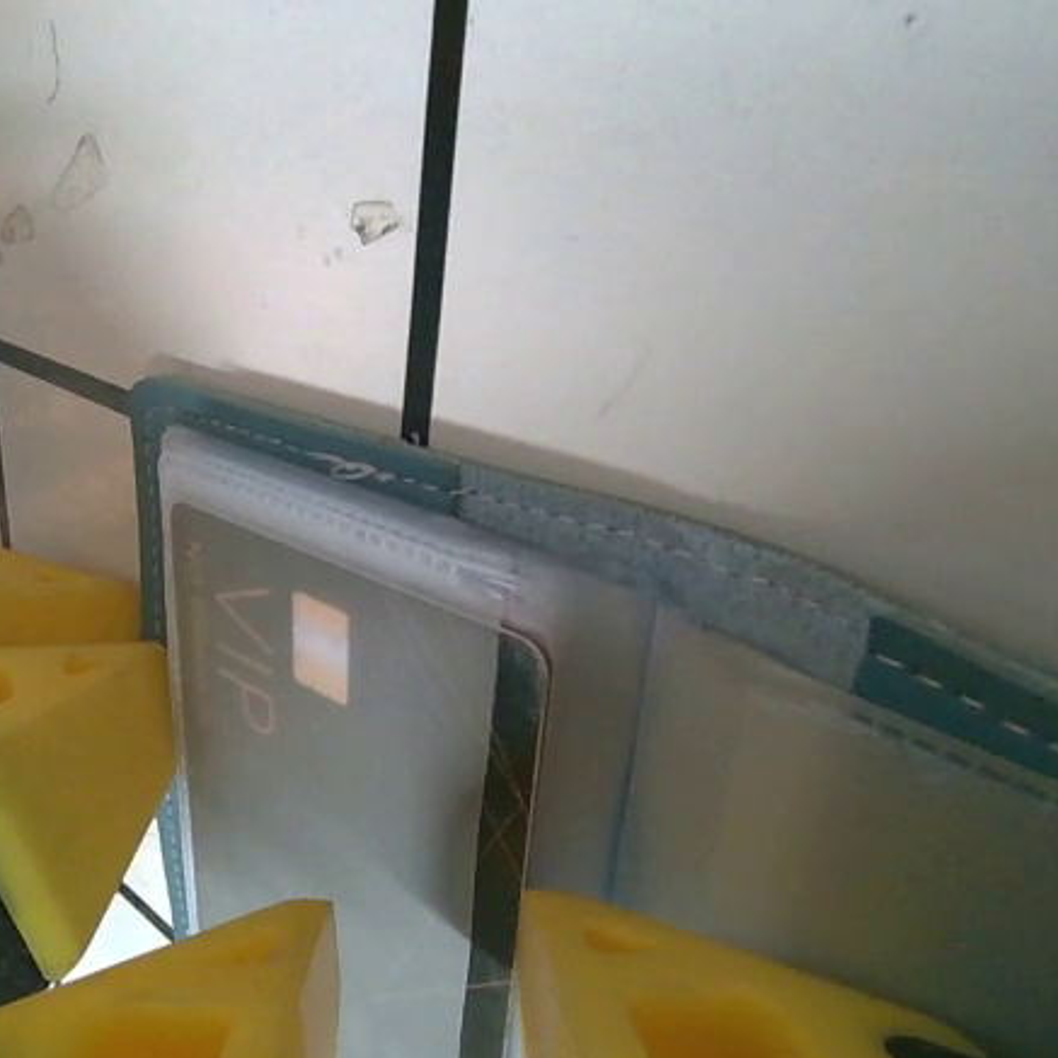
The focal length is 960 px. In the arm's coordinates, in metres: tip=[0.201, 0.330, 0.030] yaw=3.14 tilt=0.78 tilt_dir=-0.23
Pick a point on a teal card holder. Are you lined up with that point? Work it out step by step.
Teal card holder: at (732, 604)
Spot straight below the gripper: (481, 904)
Error right in the picture ≈ 0.021 m
Error up in the picture ≈ 0.035 m
Picture right, in the arm's axes = (cos(yaw), sin(yaw)) = (cos(3.14), sin(3.14)) = (-1.000, 0.002)
Picture up, in the arm's axes = (-sin(yaw), cos(yaw)) = (-0.002, -1.000)
Move = error right × picture right + error up × picture up = 0.021 × (-1.000, 0.002) + 0.035 × (-0.002, -1.000) = (-0.021, -0.035) m
Target = tip + move = (0.201, 0.330) + (-0.021, -0.035) = (0.180, 0.295) m
Distance to move = √((-0.021)² + (-0.035)²) = 0.041 m
Lined up (within 0.02 m)? 0.041 ≥ 0.02, so no
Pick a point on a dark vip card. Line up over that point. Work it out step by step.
Dark vip card: at (357, 754)
Spot straight below the gripper: (481, 904)
Error right in the picture ≈ -0.017 m
Error up in the picture ≈ 0.012 m
Picture right, in the arm's axes = (cos(yaw), sin(yaw)) = (cos(3.14), sin(3.14)) = (-1.000, 0.002)
Picture up, in the arm's axes = (-sin(yaw), cos(yaw)) = (-0.002, -1.000)
Move = error right × picture right + error up × picture up = -0.017 × (-1.000, 0.002) + 0.012 × (-0.002, -1.000) = (0.017, -0.012) m
Target = tip + move = (0.201, 0.330) + (0.017, -0.012) = (0.218, 0.318) m
Distance to move = √(0.017² + (-0.012)²) = 0.021 m
Lined up before moving (within 0.02 m)? 0.021 ≥ 0.02, so no
